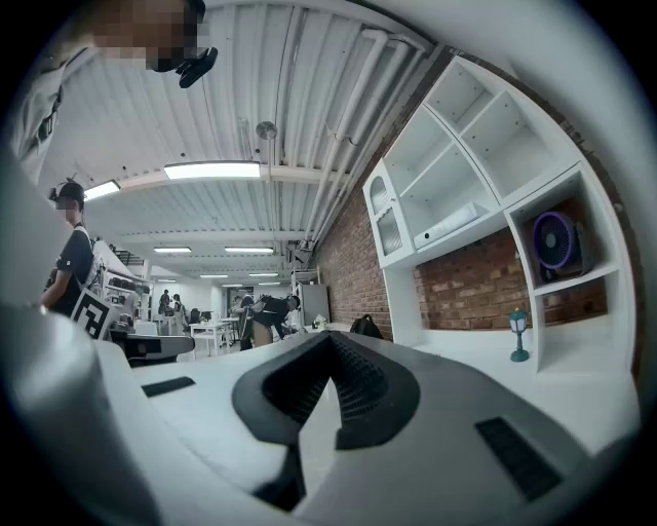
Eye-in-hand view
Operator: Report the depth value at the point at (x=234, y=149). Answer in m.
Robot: 1.61 m
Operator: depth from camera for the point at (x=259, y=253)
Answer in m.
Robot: 4.36 m
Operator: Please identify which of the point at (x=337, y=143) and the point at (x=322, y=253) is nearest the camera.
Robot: The point at (x=337, y=143)
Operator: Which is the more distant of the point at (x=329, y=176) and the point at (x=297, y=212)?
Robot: The point at (x=297, y=212)
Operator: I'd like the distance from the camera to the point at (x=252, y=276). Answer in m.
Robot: 4.56 m
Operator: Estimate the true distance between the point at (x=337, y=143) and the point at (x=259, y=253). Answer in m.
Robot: 3.83 m
